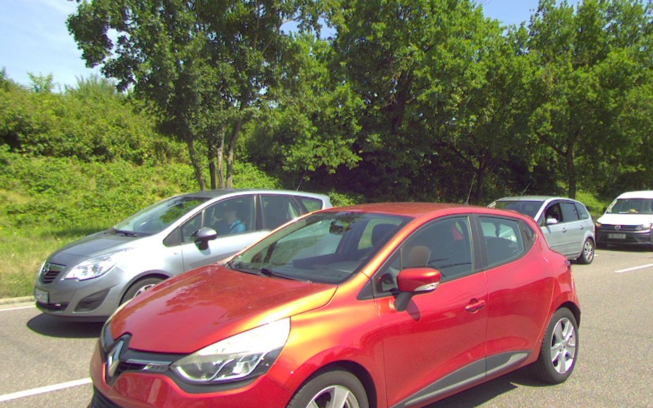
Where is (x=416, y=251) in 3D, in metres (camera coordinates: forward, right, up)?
(4.02, 0.66, -0.33)

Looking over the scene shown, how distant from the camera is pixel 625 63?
833 inches

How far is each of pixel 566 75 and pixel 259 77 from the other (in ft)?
50.1

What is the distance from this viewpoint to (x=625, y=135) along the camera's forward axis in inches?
937

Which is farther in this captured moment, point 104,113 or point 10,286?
point 104,113

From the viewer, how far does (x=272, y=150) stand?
28.0m

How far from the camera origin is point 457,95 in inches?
1011

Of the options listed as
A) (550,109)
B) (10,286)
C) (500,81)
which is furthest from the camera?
(500,81)

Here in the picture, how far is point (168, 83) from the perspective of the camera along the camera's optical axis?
1120cm

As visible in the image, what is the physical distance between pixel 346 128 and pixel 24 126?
44.7ft

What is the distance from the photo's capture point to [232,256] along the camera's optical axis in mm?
4108

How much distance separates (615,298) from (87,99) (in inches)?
872

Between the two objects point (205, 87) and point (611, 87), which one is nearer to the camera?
point (205, 87)

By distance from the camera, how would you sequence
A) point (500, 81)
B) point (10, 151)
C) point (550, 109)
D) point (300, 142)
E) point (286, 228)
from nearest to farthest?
point (286, 228) → point (10, 151) → point (550, 109) → point (300, 142) → point (500, 81)

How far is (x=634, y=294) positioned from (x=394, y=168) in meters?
19.4

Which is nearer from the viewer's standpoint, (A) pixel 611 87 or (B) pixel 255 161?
(A) pixel 611 87

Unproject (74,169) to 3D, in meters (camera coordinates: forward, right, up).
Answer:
(20.29, -9.42, 1.24)

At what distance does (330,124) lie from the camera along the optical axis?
2522cm

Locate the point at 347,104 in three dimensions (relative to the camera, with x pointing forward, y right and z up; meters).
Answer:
(24.37, 0.92, 4.28)

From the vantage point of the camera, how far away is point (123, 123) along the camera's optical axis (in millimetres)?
22769

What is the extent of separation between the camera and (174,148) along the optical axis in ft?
79.0

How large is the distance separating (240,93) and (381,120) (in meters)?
15.6

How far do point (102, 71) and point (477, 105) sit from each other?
21079 mm
